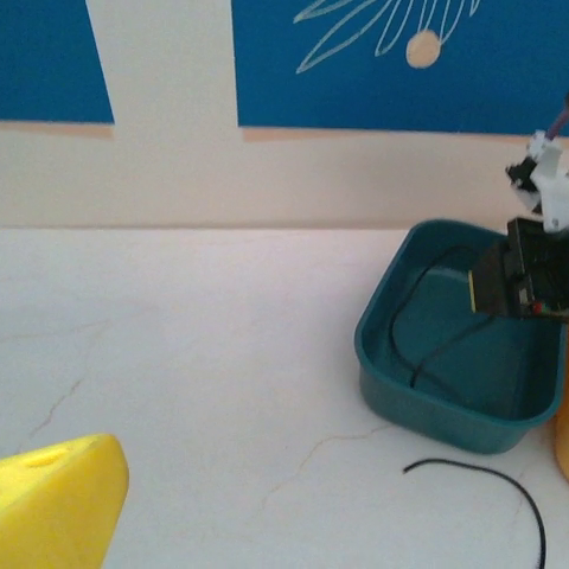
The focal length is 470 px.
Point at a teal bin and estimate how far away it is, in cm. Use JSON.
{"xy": [445, 409], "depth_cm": 32.9}
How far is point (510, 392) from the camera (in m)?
0.42
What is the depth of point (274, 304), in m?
0.48
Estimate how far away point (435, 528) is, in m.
0.33
